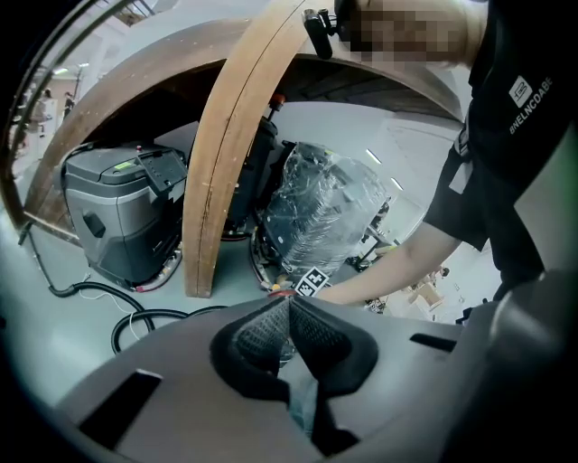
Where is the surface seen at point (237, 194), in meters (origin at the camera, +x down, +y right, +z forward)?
(-0.273, -0.408, 1.061)

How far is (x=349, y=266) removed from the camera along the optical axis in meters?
2.019

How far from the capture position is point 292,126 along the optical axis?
4.960 feet

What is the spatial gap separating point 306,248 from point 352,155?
2093 millimetres

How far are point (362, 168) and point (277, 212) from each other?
25.04 inches

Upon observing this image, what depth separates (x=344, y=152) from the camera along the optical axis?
1988 millimetres

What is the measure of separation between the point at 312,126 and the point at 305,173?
1.325 m

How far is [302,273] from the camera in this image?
1046mm

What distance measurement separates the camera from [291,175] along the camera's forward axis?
86.9 centimetres

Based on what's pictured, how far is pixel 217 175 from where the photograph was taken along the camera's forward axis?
0.381 metres

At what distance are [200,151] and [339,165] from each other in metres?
0.608

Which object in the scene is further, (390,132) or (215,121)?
(390,132)

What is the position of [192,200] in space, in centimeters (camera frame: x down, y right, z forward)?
(-9.3, -31.6, 39.7)

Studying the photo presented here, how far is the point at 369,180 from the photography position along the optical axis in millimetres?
709

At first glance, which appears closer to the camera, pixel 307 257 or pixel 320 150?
pixel 320 150

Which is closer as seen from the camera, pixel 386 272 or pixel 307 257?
pixel 386 272

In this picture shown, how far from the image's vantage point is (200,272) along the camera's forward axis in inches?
23.80

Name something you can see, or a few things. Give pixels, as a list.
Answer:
- grey machine (125, 209)
